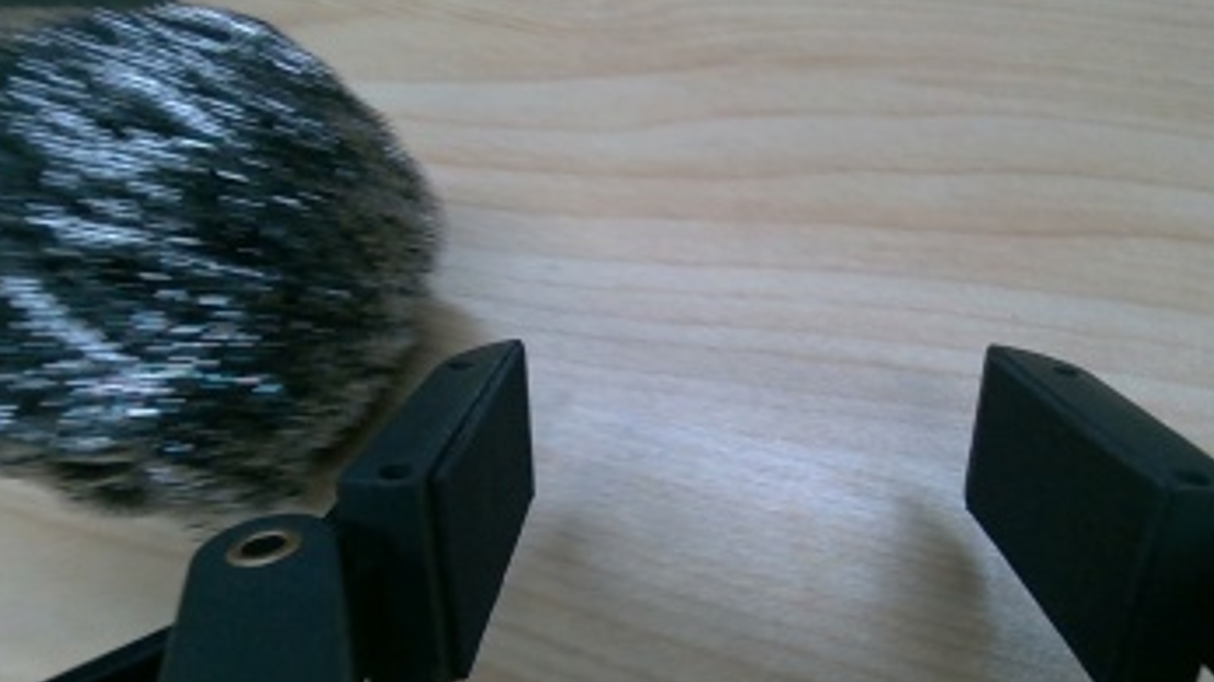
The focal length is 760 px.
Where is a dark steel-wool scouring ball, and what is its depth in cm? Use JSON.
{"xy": [190, 208], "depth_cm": 8.1}
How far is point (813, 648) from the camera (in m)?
0.104
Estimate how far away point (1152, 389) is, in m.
0.123
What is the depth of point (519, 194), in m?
0.146
